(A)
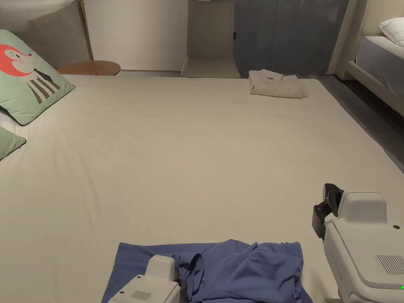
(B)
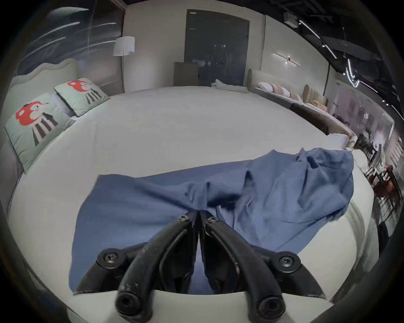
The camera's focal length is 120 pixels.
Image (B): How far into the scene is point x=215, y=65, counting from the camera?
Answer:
roughly 6.9 feet
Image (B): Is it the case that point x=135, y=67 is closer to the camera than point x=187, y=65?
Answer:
no
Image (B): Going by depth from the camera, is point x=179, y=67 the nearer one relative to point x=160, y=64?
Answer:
yes
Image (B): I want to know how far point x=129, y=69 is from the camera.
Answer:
roughly 5.6 feet
